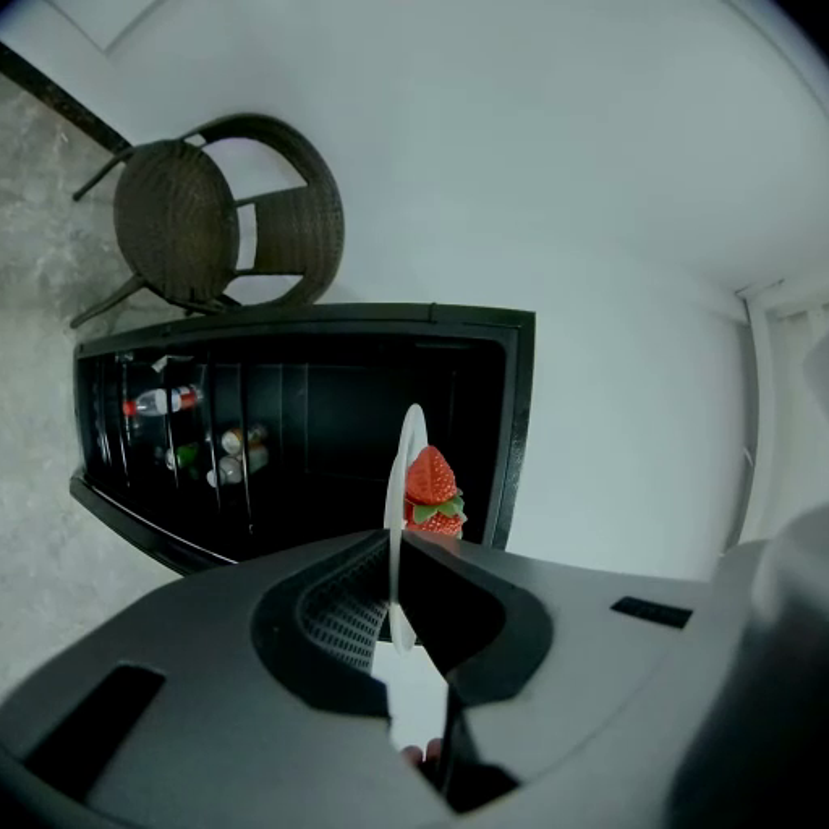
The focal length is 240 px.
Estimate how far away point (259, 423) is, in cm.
60.0
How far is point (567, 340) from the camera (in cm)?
72.3
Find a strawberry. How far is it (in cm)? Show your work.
Pixel: (429, 476)
Edges: (421, 451), (435, 504)
Apparent size = √((435 - 421)² + (504 - 451)²) = 55 px
True size ≈ 3.1 cm
Distance = focal length · true size / apparent size = 240 · 3.1 / 55 = 13.5 cm
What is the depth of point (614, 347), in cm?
69.0
